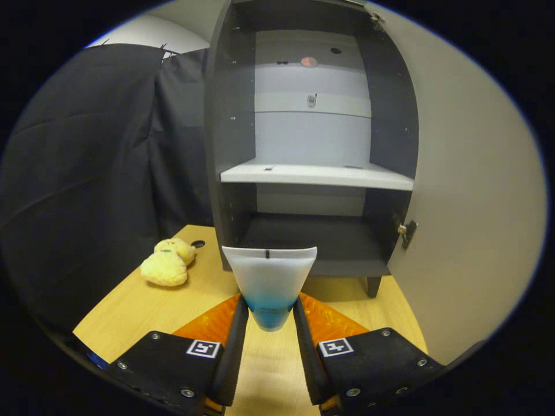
The point at [317, 127] is at a depth of 44.2cm.
Out of the white shelf near [315, 173] and the point at [221, 313], the one further from the camera is the white shelf near [315, 173].
A string stretched from the point at [359, 180] to the wood-grain table near [141, 306] would measure 55.8cm.
Looking at the point at [359, 180] and the wood-grain table near [141, 306], the camera sits closer to the point at [359, 180].
Taking depth into account, the point at [282, 258] and the point at [317, 127] are 45.7cm apart.
Of the open cabinet near [314, 144] and the point at [282, 258], the lower depth value goes to the point at [282, 258].
The camera is separated from the point at [319, 98] by 40.5cm.
The segment joining the white shelf near [315, 173] and the open cabinet near [314, 144] has a length of 24.8cm.
